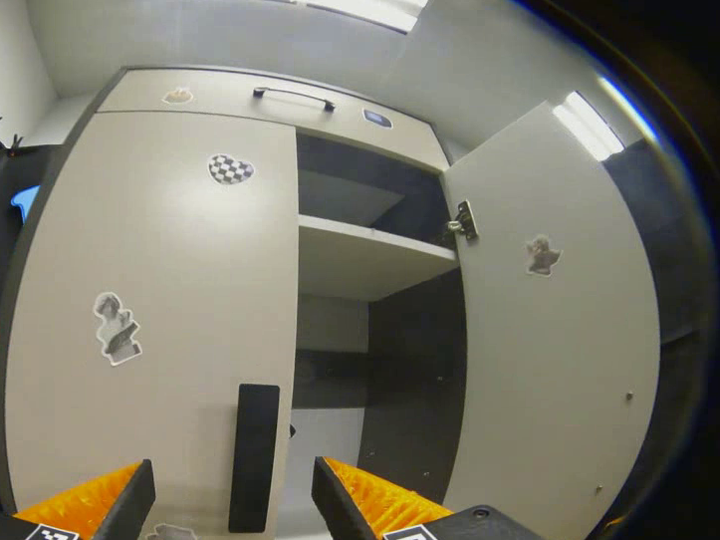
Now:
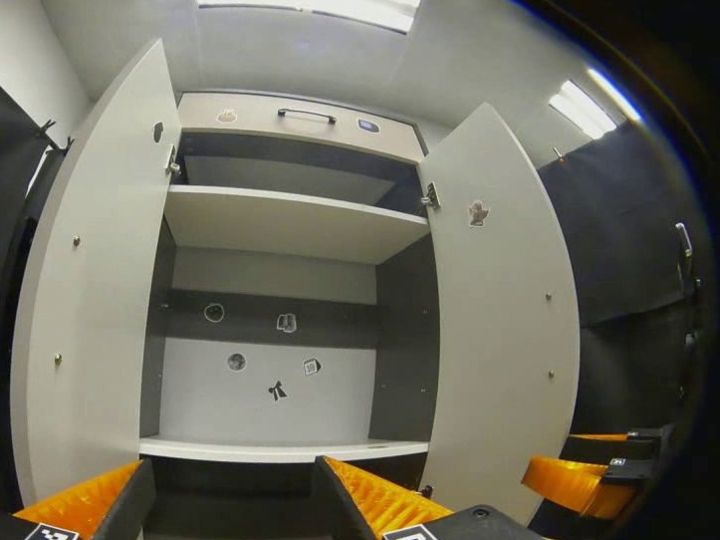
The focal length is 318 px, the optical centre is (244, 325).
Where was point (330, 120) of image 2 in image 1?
[326, 105]
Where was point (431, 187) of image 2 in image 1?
[464, 208]
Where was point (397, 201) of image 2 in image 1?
[403, 222]
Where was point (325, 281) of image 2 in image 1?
[303, 321]
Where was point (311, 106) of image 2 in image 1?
[300, 87]
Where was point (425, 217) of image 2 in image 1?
[452, 249]
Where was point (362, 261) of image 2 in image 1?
[352, 297]
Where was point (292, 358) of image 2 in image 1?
hidden
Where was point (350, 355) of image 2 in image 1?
[331, 416]
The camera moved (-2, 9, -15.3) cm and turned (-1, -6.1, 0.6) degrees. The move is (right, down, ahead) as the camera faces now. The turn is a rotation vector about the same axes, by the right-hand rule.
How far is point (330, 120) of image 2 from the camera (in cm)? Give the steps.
Same point in image 1: (326, 105)
Lens distortion: too large to triangulate
Depth by eye ~ 44.0 cm
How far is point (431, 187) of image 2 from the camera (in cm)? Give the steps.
Same point in image 1: (464, 208)
Lens distortion: too large to triangulate
Depth by eye ~ 41.3 cm
